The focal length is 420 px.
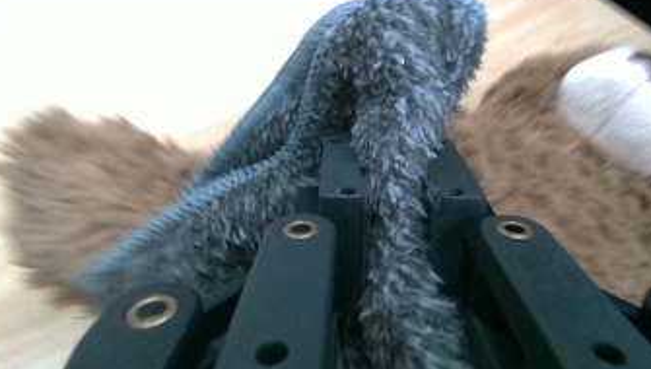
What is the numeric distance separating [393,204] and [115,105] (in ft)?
0.762

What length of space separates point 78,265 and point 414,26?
176 millimetres

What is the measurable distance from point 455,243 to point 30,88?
283 millimetres

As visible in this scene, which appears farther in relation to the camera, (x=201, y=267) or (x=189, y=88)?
(x=189, y=88)

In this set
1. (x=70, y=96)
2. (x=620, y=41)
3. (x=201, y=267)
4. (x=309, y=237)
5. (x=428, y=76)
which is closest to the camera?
(x=309, y=237)

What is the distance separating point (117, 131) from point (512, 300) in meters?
0.219

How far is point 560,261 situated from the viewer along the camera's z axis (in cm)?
6.6

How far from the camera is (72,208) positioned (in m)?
0.203

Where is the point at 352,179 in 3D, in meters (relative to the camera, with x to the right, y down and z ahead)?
(0.006, -0.001, 0.090)

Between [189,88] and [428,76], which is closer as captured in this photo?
[428,76]

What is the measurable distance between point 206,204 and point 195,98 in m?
0.170

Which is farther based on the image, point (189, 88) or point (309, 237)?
point (189, 88)

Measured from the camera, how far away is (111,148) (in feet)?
0.720

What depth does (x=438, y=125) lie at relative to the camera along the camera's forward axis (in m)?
0.099

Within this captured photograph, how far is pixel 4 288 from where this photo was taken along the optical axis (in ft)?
0.660

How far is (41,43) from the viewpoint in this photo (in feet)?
0.948

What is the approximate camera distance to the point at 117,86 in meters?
0.275

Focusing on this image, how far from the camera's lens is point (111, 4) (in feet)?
1.043

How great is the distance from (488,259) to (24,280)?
8.43 inches

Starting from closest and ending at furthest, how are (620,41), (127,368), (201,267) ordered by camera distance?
(127,368)
(201,267)
(620,41)

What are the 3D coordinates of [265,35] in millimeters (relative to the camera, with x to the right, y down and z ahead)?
(-45, -112, 317)

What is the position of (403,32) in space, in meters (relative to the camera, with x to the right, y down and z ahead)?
(0.019, -0.038, 0.102)

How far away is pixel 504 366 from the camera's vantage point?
0.214 feet
